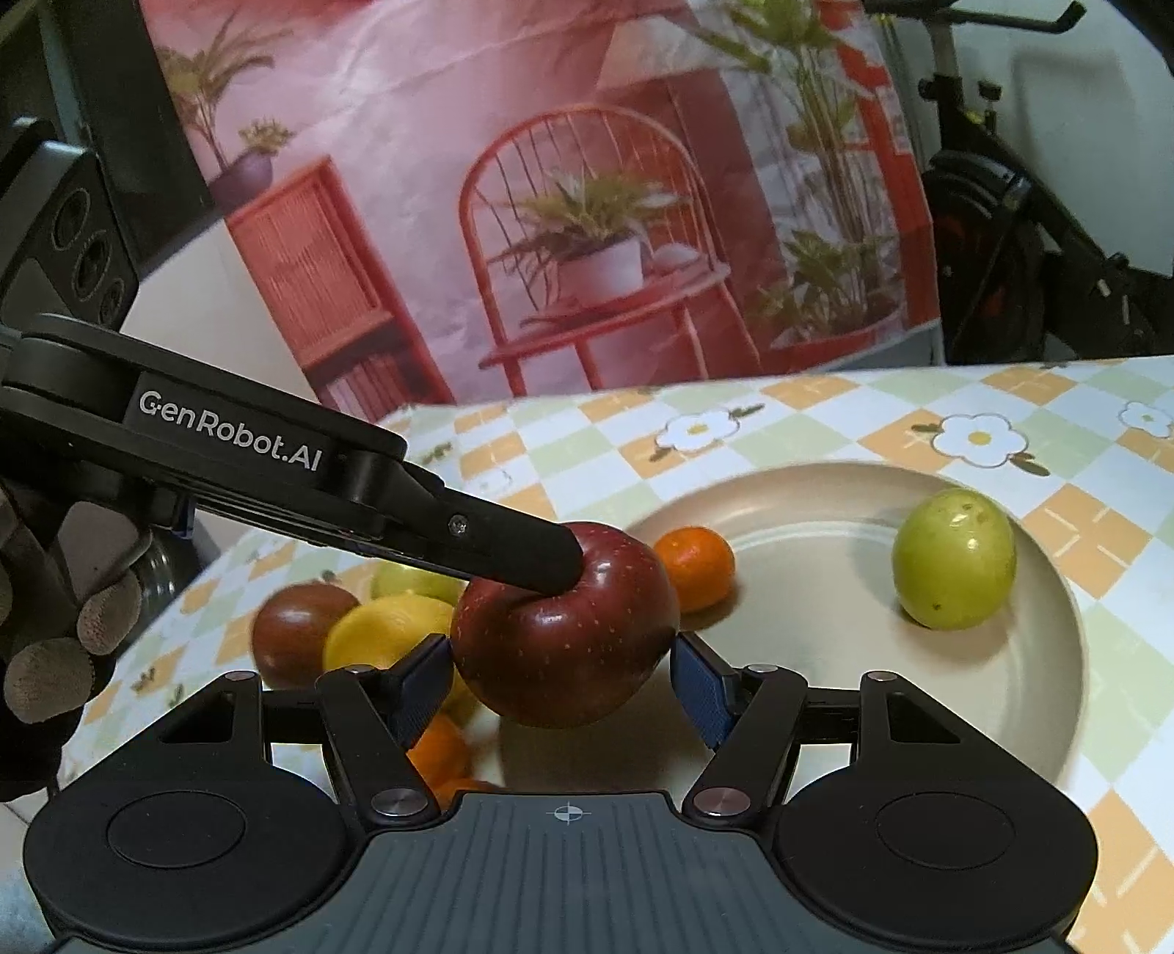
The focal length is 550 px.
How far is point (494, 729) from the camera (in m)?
0.204
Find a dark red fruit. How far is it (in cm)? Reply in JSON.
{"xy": [301, 630], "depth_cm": 23.2}
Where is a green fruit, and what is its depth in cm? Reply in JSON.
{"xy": [954, 557], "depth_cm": 13.4}
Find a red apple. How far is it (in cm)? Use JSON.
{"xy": [565, 630], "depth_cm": 12.6}
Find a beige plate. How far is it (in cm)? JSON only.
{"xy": [807, 514], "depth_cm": 22.4}
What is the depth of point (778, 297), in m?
0.897
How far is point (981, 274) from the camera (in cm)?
82.3
